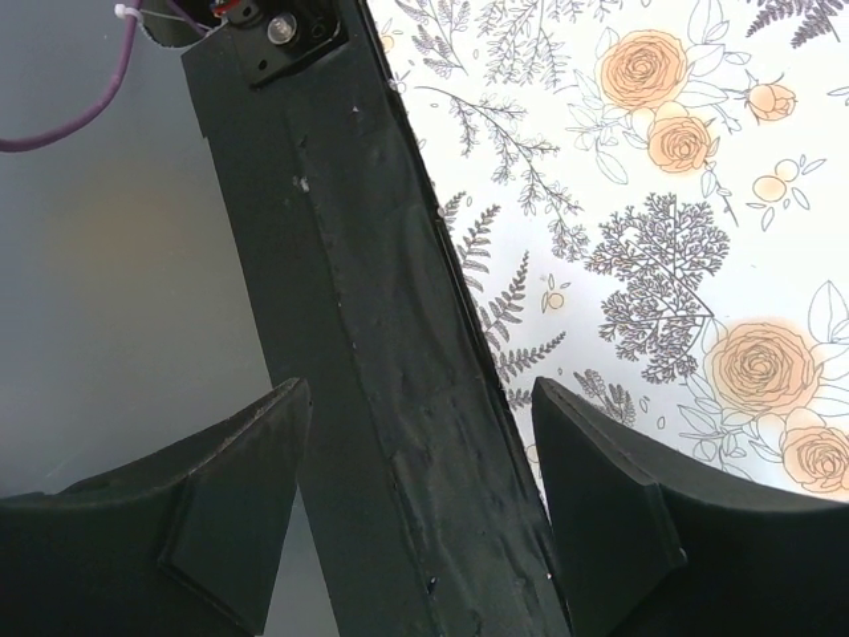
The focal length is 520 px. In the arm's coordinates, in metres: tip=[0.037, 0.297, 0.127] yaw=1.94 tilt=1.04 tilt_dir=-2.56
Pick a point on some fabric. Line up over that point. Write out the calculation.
Fabric: pixel (634, 158)
Spot straight below the gripper: (500, 392)
Gap right in the image ~ 0.066 m
Gap up in the image ~ 0.107 m
Image right, in the arm's axes = (cos(yaw), sin(yaw)) = (cos(1.94), sin(1.94)) = (-0.361, 0.933)
Image up, in the arm's axes = (-sin(yaw), cos(yaw)) = (-0.933, -0.361)
Move = gap right * image right + gap up * image up = 0.066 * (-0.361, 0.933) + 0.107 * (-0.933, -0.361) = (-0.124, 0.023) m
New position = tip + move = (0.037, 0.297) + (-0.124, 0.023) = (-0.087, 0.320) m
Length of the move = sqrt((-0.124)**2 + 0.023**2) = 0.126 m
Already lined up (within 0.02 m)? 0.126 >= 0.02, so no
